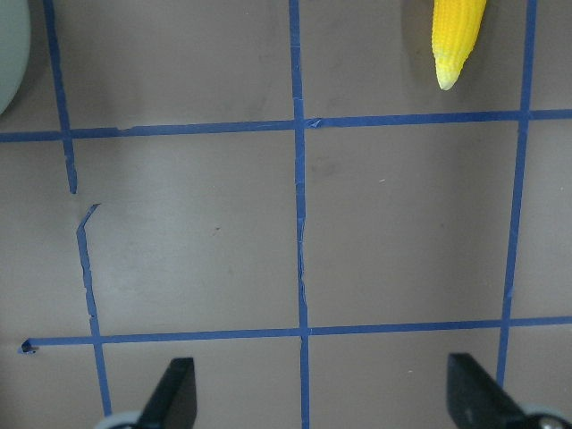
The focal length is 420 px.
From where this photo was taken, how far away is the surface at 374,318? Reply in plain English.
=> The photo places the surface at 374,318 at a depth of 488 mm.
How far into the scene is the surface at 313,260, counting from the camera? Reply in plain English.
=> The surface at 313,260 is at a depth of 470 mm.
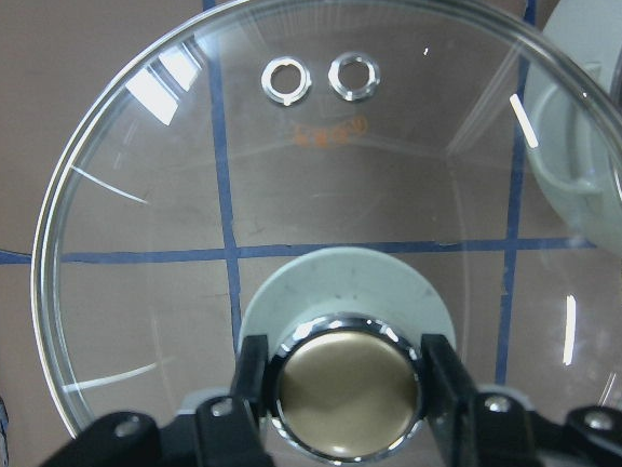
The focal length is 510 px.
From where this photo was taken, how far away is the surface at 145,404? Reply in plain English.
=> The photo places the surface at 145,404 at a depth of 466 mm.
How far into the scene is the surface at 363,57, counting from the camera? Reply in plain English.
=> The surface at 363,57 is at a depth of 377 mm.
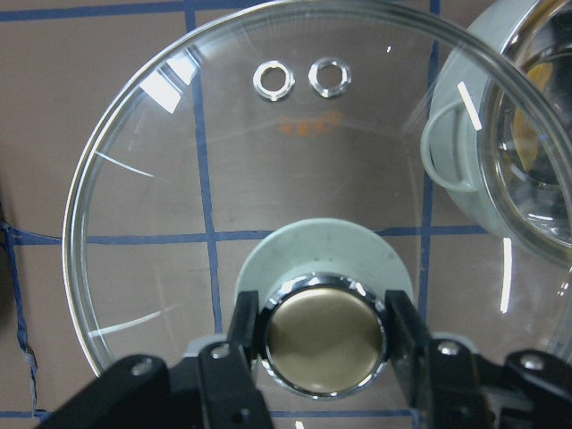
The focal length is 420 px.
From where this photo was taken, how far away is the surface at 29,81? Reply in plain English.
=> The photo places the surface at 29,81 at a depth of 429 mm.
How far into the scene is the surface at 94,120, counting from the camera? Reply in plain English.
=> The surface at 94,120 is at a depth of 437 mm.
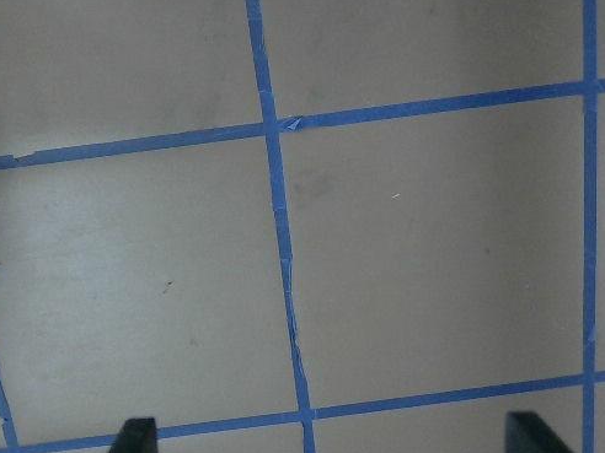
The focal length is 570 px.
From where this photo was taken, how far away is the surface at 491,220? Reply in plain English.
=> The photo places the surface at 491,220 at a depth of 447 mm.
How far into the scene is the surface at 582,265, counting from the camera? Reply in plain English.
=> The surface at 582,265 is at a depth of 461 mm.
